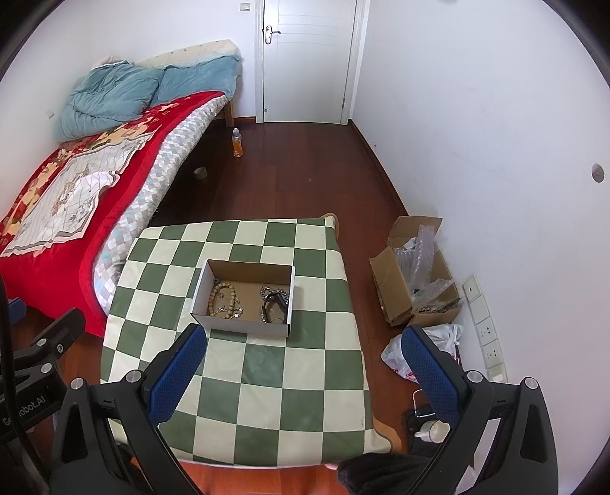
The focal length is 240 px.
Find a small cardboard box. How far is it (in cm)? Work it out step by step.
Location: (246, 277)
Edges: (239, 332), (246, 262)
Apparent size = sqrt((246 - 239)**2 + (332 - 262)**2) = 70 px
Real size ~ 13.8 cm
Distance from the camera = focal length * real size / apparent size = 240 * 13.8 / 70 = 47.3 cm
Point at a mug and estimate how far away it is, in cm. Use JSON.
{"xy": [433, 432], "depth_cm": 55.0}
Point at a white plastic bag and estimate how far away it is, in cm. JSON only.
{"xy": [445, 336], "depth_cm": 68.1}
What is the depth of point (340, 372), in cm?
40.1
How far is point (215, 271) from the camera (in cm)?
47.6
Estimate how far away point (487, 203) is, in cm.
62.4
